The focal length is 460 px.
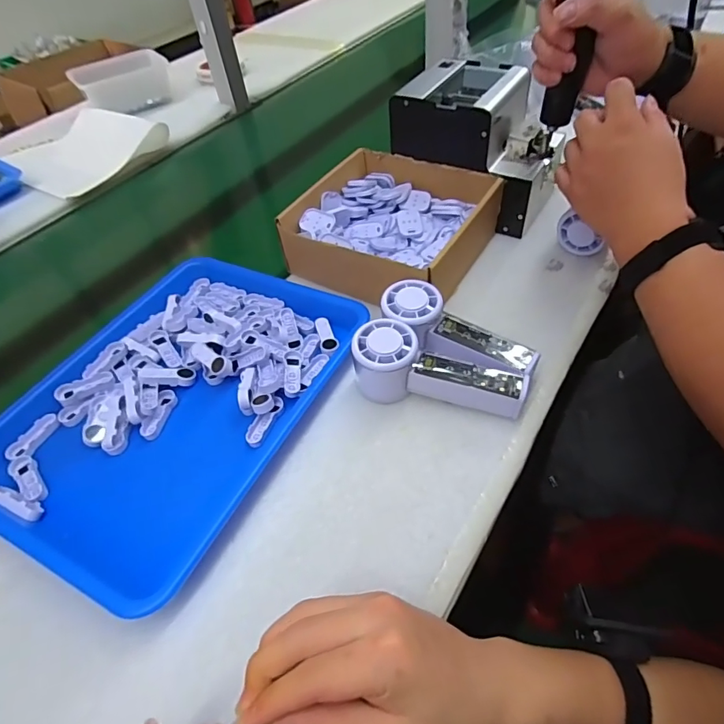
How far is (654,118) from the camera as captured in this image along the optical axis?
422mm

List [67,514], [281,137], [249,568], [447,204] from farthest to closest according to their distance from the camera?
[281,137] > [447,204] > [67,514] > [249,568]

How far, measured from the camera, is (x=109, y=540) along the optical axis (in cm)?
35.8

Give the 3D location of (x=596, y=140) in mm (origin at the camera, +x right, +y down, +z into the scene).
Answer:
(211, -199, 418)

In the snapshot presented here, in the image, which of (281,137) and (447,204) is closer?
(447,204)

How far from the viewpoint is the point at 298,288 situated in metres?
0.53

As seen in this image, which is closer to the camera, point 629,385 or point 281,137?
point 629,385

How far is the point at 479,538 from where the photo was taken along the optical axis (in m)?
0.34

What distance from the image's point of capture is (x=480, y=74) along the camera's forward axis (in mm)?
594

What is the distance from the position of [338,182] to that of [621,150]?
32.4 cm

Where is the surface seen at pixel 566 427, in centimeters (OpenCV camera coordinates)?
(22.7, 7.3, 49.9)

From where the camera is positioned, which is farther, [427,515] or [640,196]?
[640,196]

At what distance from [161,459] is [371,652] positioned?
0.28 meters

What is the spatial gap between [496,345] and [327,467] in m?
0.19

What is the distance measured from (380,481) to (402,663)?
16.3 centimetres

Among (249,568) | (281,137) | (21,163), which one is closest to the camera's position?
(249,568)

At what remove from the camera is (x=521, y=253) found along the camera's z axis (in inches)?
21.97

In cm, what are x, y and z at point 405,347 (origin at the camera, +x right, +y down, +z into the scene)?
(3.8, -1.2, 39.9)

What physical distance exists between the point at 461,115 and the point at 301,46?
0.80 m

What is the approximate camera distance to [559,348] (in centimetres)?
44.8

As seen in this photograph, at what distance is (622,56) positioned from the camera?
459 millimetres

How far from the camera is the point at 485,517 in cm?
34.7

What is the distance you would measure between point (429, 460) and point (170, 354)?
0.29 metres
